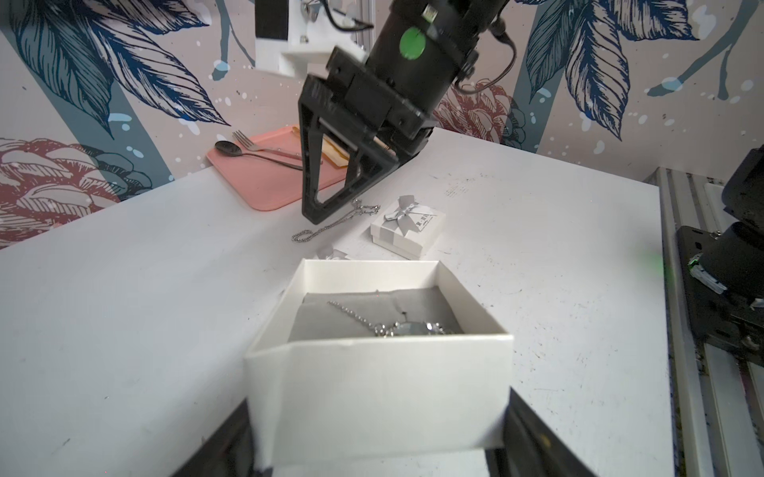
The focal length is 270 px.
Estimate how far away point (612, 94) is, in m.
0.518
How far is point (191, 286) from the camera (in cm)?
31.4
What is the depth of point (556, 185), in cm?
48.1
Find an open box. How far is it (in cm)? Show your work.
Position in the image: (372, 363)
Endpoints: (244, 369), (513, 344)
Size in pixels = √((513 − 244)² + (369 − 344)²) = 270 px
True size ≈ 6.9 cm
Distance from the camera = focal length × true size ÷ size in pixels = 270 × 6.9 ÷ 270 = 6.9 cm
